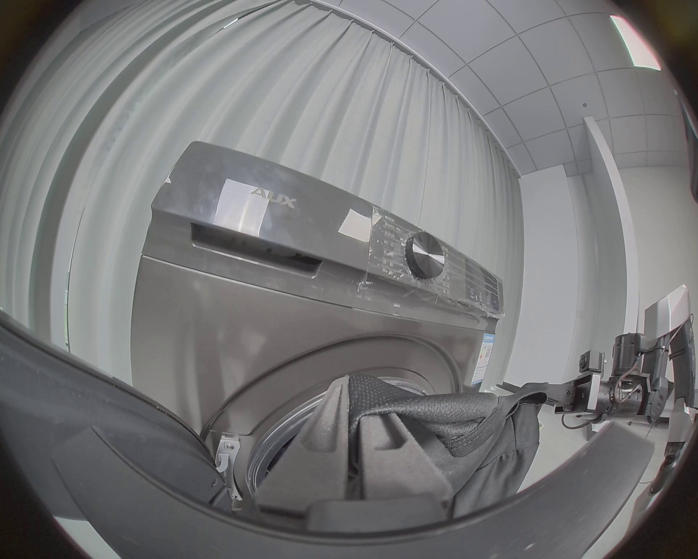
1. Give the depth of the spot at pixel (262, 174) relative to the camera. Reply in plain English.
Relative to the camera, the spot at pixel (262, 174) sits at a depth of 159 mm.
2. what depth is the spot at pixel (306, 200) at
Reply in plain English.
The spot at pixel (306, 200) is at a depth of 176 mm.
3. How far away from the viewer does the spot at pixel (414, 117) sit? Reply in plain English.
The spot at pixel (414, 117) has a depth from the camera of 1014 mm.
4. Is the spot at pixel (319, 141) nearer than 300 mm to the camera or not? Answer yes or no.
no
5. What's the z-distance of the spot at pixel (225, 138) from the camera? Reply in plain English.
The photo places the spot at pixel (225, 138) at a depth of 556 mm.
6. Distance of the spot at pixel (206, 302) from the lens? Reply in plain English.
Relative to the camera, the spot at pixel (206, 302) sits at a depth of 141 mm.
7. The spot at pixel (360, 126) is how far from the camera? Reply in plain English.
From the viewpoint of this photo, the spot at pixel (360, 126) is 821 mm away.
